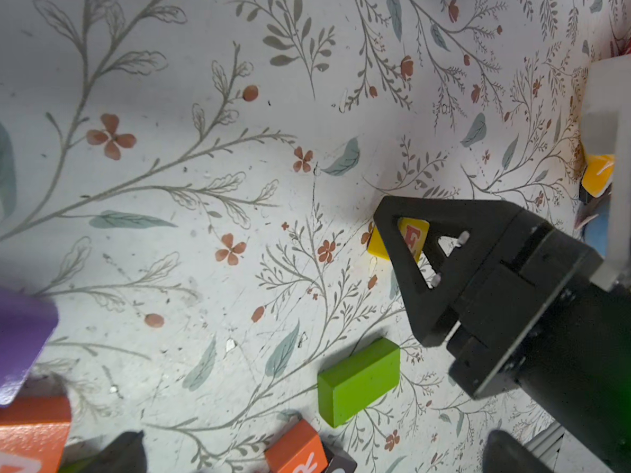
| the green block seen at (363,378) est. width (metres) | 0.033 |
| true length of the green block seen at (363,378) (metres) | 0.061 |
